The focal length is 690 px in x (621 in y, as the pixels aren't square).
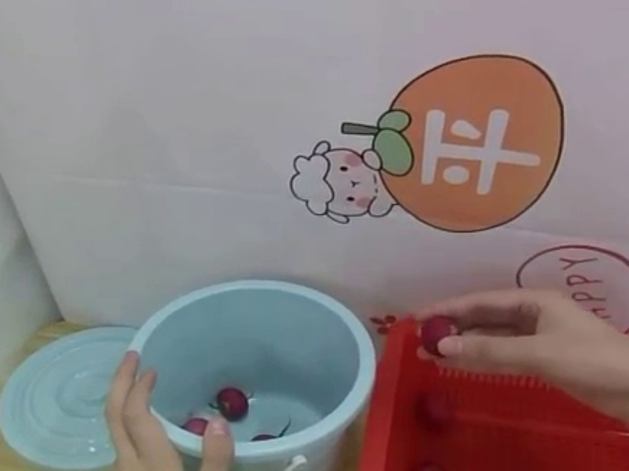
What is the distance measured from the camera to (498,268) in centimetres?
58.1

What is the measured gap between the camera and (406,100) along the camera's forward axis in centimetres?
49.2

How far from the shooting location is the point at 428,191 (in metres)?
0.540

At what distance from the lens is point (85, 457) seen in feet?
2.019

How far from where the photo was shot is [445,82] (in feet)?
1.564

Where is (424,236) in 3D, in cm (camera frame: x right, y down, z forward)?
(9.0, 0.2, 57.8)

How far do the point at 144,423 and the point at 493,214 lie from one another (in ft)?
1.026

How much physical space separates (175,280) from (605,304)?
15.17 inches

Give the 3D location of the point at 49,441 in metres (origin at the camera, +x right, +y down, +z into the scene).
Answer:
(-0.253, 0.220, 0.629)

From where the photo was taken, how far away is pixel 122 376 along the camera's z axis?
0.489 metres

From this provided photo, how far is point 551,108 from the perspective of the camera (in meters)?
0.472

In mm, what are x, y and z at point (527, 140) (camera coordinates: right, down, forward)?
(146, -72, 494)

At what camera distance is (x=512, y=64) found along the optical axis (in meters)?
0.459

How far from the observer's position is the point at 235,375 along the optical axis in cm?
65.4
